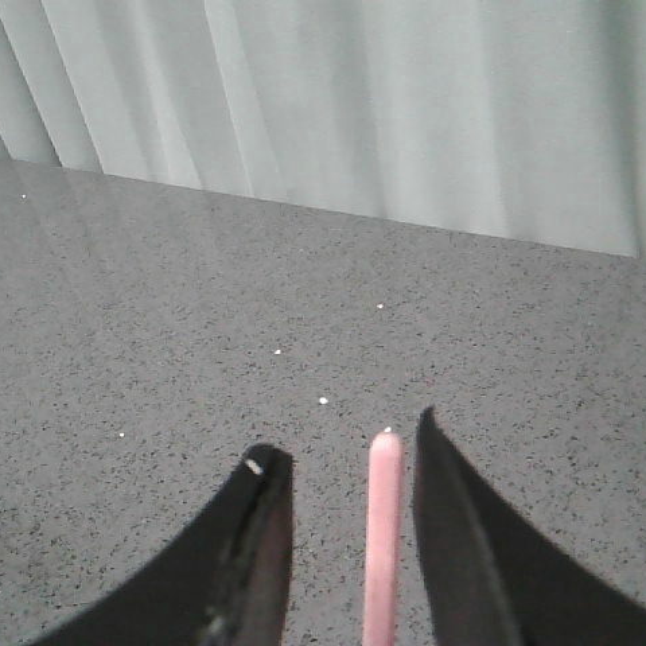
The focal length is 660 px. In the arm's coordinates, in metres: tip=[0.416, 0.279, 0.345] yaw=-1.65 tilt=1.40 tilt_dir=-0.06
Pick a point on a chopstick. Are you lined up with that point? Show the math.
Chopstick: pixel (384, 526)
Where the gripper would land if it went straight down: (388, 634)
Offset right in the image ≈ 0.003 m
Offset up in the image ≈ 0.011 m
Image right, in the arm's axes = (cos(yaw), sin(yaw)) = (cos(-1.65), sin(-1.65)) = (-0.079, -0.997)
Image up, in the arm's axes = (-sin(yaw), cos(yaw)) = (0.997, -0.079)
Move = offset right · image right + offset up · image up = 0.003 · (-0.079, -0.997) + 0.011 · (0.997, -0.079) = (0.011, -0.004) m
Target = tip + move = (0.416, 0.279) + (0.011, -0.004) = (0.427, 0.275) m
Length of the move = √(0.011² + (-0.004)²) = 0.012 m
Lined up (within 0.02 m)? 0.012 < 0.02, so yes
